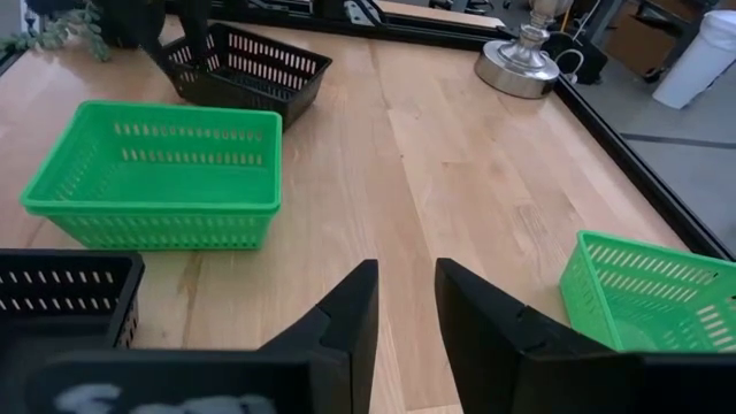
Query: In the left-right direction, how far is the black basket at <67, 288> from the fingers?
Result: Left by 18.6 cm
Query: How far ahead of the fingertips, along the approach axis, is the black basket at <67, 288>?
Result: 8.7 cm
